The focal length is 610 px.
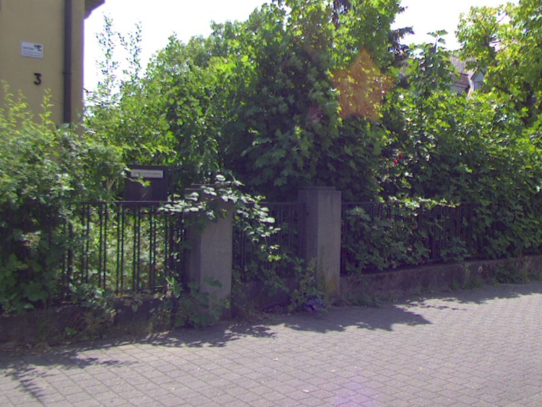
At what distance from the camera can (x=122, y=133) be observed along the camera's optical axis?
11.5m

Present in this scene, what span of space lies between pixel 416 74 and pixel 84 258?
7148 mm

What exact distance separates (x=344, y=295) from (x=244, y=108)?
295cm

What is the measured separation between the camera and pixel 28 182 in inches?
246

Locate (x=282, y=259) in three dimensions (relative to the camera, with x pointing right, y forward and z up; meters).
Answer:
(0.15, 7.57, -0.67)

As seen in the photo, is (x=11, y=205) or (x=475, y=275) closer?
(x=11, y=205)

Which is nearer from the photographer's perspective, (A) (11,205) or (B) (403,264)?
(A) (11,205)

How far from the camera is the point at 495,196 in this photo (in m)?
10.4

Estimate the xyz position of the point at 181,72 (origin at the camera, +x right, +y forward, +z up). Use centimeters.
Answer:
(-146, 1028, 208)

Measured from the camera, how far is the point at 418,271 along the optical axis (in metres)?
8.92

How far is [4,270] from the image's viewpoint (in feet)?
18.3

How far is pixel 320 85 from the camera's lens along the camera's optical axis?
8.17 m

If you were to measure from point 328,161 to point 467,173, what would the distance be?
10.0 ft

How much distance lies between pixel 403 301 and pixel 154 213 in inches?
139

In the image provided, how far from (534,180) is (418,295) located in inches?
174

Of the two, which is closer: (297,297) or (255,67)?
(297,297)

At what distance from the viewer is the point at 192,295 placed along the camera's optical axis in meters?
6.57

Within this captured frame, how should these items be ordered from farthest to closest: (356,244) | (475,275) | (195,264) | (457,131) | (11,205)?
(457,131) → (475,275) → (356,244) → (195,264) → (11,205)

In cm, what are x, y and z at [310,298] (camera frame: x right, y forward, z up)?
(50, 754, -112)

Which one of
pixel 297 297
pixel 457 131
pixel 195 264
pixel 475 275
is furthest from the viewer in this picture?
pixel 457 131

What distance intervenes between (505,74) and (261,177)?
17.7 metres

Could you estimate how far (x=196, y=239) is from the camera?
22.4ft

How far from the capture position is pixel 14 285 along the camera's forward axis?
5.77 m
